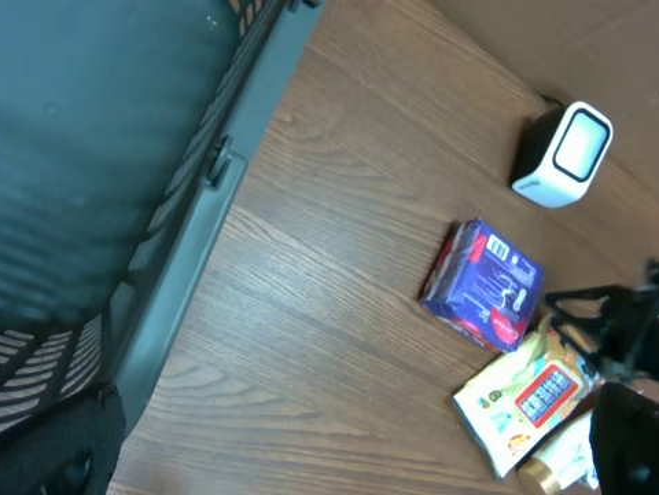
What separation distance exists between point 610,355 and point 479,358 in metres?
0.169

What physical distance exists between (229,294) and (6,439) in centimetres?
40.3

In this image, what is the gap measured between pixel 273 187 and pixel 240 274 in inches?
3.97

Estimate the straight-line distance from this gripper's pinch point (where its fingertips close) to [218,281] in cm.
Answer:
38.5

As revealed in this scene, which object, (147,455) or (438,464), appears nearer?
(147,455)

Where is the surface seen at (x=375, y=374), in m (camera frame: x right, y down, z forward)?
(0.054, 0.149, 0.520)

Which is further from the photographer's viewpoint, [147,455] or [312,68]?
[312,68]

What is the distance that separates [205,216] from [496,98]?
559mm

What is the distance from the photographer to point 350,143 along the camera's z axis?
1.745ft

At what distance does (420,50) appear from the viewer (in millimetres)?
581

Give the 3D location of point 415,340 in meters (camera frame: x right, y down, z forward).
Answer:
(0.106, 0.114, 0.544)

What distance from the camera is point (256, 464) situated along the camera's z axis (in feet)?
1.513

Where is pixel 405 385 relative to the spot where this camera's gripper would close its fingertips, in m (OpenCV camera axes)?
(0.089, 0.133, 0.439)

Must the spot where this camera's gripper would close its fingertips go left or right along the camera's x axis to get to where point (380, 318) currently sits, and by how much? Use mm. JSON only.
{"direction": "right", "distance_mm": 58}

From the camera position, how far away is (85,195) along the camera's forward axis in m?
0.398

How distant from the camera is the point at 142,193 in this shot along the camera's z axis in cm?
41.4

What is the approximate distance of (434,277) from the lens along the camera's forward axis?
54.4 centimetres

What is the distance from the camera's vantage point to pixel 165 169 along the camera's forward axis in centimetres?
42.3

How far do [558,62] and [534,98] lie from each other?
66mm

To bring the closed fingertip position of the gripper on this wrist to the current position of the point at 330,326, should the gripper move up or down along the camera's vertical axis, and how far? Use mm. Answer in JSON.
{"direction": "down", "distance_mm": 55}

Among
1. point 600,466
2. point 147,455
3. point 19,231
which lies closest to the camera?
point 600,466

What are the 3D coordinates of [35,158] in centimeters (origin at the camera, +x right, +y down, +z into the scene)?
(-24.9, -7.5, 38.6)

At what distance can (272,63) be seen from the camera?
0.726ft

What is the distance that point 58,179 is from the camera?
0.391 metres

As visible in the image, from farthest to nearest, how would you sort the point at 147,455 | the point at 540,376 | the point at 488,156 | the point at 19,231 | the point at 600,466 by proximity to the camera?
the point at 488,156 > the point at 540,376 > the point at 147,455 > the point at 19,231 > the point at 600,466

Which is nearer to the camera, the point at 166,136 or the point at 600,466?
the point at 600,466

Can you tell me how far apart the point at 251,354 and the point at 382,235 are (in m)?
0.203
